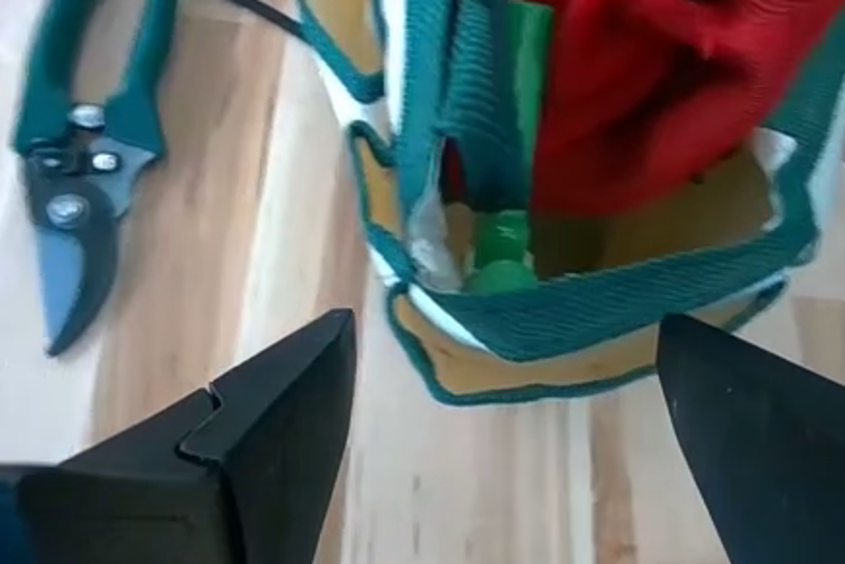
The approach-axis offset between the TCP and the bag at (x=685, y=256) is 0.009 m.
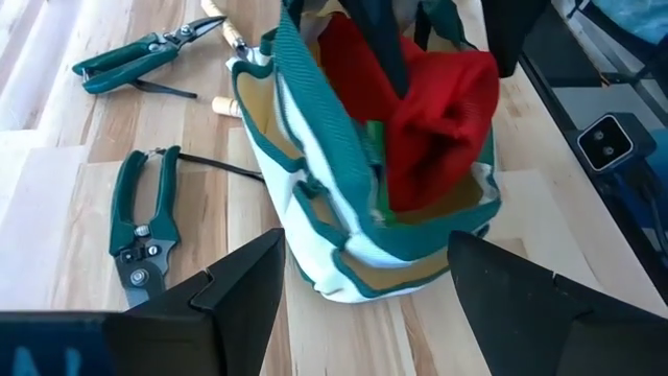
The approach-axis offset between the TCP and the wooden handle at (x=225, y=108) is 0.254 m.
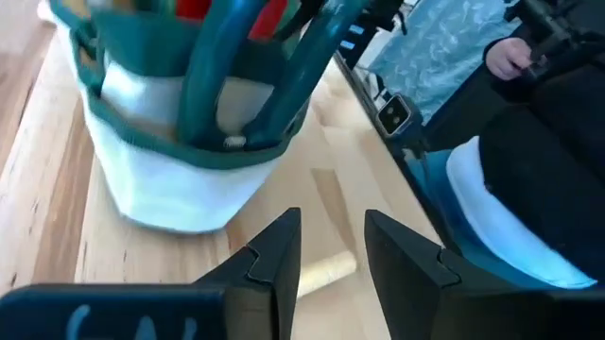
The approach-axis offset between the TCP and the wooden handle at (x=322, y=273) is 0.084 m.
